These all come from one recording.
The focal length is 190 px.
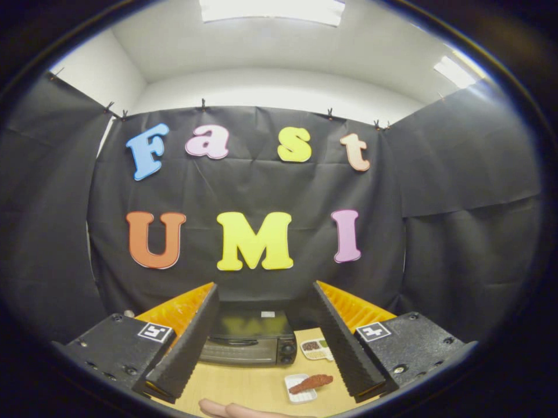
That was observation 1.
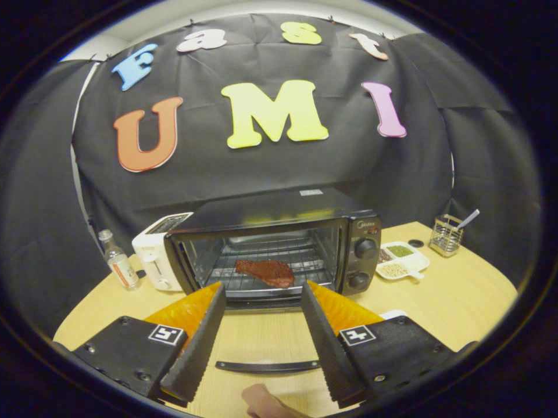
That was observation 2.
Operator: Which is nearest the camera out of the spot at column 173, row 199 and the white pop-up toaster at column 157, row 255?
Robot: the white pop-up toaster at column 157, row 255
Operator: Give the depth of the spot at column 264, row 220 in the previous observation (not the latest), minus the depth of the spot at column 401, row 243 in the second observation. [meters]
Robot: 0.39 m
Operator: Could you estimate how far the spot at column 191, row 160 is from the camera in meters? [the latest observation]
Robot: 0.54 m
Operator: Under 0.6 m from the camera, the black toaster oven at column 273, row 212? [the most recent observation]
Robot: yes
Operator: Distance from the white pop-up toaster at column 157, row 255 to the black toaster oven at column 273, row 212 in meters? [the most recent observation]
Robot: 0.26 m
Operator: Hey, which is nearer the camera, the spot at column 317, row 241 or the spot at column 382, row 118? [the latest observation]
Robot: the spot at column 317, row 241
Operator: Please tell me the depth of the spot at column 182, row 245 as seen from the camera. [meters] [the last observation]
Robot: 0.26 m
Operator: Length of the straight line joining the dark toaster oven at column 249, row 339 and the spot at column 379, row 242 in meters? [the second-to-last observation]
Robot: 0.83 m
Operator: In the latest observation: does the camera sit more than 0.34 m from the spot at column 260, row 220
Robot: no
